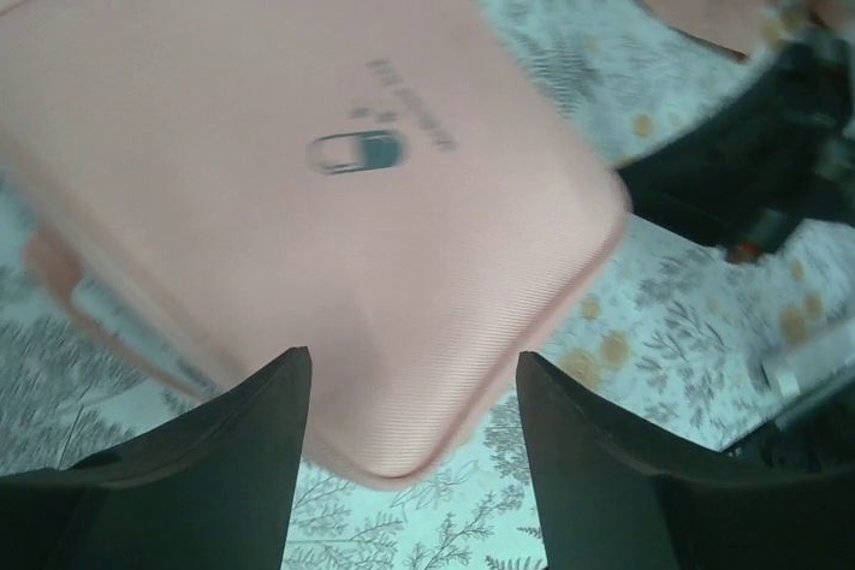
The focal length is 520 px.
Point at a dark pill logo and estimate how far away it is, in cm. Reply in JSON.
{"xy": [344, 153], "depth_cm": 21.8}
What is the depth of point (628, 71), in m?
0.44
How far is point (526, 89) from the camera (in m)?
0.27
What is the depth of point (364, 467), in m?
0.21
